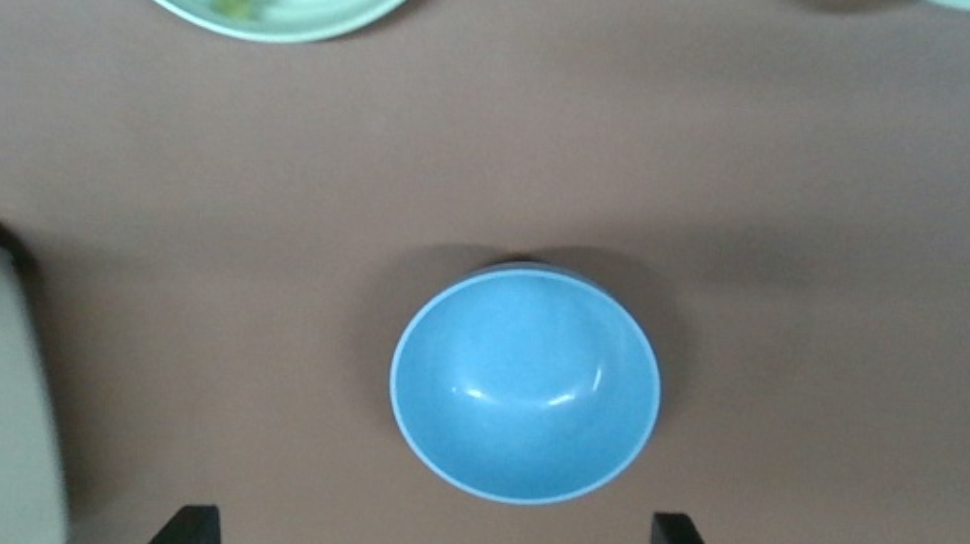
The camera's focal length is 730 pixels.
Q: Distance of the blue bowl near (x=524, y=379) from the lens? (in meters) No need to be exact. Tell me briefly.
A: Estimated at 0.41 metres.
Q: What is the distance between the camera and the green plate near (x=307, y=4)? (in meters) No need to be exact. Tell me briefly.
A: I'd estimate 0.35 metres.
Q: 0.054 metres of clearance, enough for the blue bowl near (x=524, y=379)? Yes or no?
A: no
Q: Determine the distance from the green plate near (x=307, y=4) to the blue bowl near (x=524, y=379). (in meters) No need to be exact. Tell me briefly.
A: Roughly 0.23 metres.
